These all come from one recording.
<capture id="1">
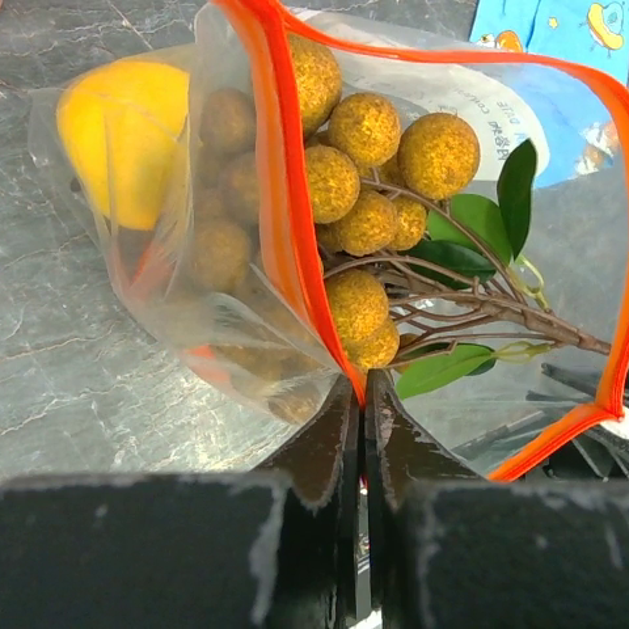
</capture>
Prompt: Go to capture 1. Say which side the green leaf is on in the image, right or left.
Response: Right

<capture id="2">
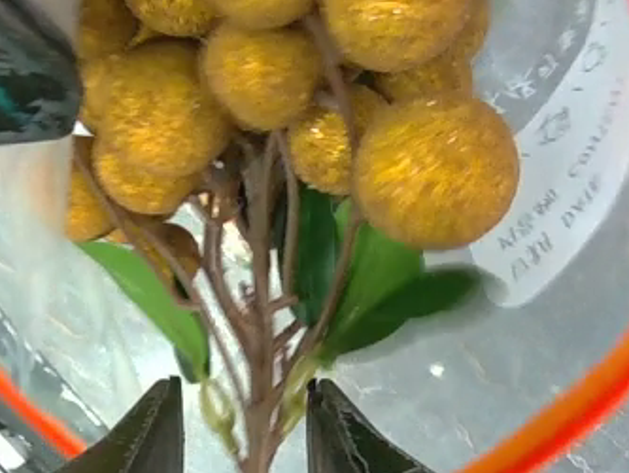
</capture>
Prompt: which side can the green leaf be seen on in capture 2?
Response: Left

